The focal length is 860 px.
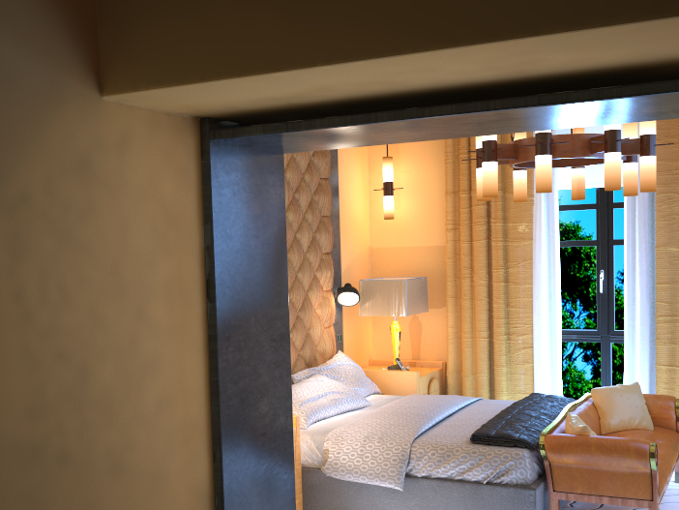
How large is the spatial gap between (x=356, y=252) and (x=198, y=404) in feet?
14.0

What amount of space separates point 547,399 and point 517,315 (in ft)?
3.94

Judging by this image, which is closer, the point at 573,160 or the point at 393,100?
the point at 393,100

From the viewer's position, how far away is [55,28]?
272 cm

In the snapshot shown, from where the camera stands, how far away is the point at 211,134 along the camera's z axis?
336 cm

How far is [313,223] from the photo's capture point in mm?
6591

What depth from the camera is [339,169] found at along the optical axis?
7224 mm

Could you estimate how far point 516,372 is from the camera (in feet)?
23.0

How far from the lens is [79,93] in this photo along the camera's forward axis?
2.80 m

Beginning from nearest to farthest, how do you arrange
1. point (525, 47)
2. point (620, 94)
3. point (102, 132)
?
point (525, 47)
point (620, 94)
point (102, 132)

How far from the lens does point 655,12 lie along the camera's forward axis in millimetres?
2122

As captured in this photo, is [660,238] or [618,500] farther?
[660,238]

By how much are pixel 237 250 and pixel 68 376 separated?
102 cm

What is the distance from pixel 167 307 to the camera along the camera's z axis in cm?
317

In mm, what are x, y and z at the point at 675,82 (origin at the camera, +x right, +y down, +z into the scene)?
(1010, -515, 2617)

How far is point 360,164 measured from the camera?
7.59 meters

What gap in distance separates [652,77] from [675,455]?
10.4ft

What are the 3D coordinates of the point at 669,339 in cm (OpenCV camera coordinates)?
(251, 64, 648)

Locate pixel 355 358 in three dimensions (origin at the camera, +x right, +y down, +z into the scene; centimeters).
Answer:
(14, 90, 741)

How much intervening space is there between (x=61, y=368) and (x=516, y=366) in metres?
4.95

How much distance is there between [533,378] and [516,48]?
4961 mm

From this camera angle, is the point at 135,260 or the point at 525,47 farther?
the point at 135,260

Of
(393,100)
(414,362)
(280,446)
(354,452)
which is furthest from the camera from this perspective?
(414,362)
